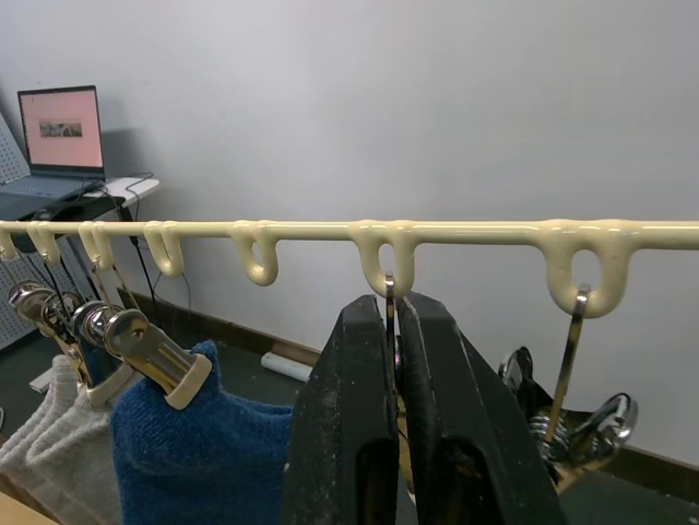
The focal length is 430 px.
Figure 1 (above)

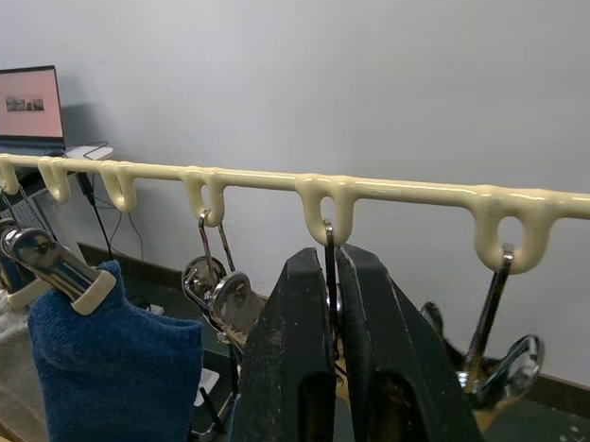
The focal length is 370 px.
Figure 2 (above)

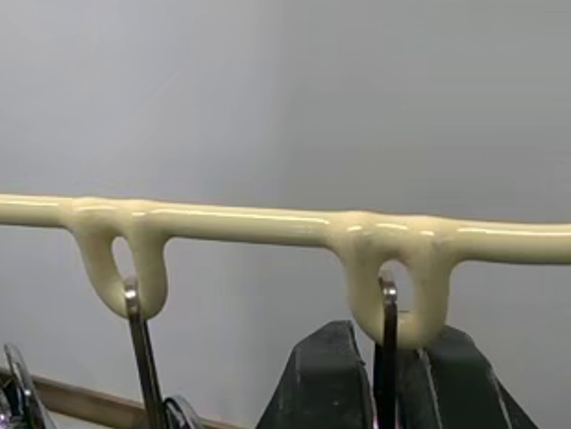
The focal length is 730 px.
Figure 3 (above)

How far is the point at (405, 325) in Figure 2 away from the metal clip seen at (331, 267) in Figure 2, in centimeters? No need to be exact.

3cm

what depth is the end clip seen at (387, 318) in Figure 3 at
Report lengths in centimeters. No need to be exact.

9cm

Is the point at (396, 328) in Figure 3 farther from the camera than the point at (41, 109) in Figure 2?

no

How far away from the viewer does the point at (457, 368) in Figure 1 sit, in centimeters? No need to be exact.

7cm

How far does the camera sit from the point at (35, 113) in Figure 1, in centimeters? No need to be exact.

103cm

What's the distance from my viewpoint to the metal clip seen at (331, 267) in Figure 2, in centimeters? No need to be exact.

10cm

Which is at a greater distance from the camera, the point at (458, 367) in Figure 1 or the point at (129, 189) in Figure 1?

the point at (129, 189) in Figure 1

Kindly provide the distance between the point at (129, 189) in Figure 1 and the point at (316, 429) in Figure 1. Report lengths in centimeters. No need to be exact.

104cm

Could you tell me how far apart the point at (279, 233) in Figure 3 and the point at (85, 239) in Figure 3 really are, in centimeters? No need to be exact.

3cm

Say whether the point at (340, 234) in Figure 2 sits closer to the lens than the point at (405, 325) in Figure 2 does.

no

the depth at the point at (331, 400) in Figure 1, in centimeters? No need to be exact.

7cm

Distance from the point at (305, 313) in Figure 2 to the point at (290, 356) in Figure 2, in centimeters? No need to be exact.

1cm

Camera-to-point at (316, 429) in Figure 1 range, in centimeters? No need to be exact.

6cm

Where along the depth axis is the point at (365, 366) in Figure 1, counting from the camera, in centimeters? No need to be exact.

7cm

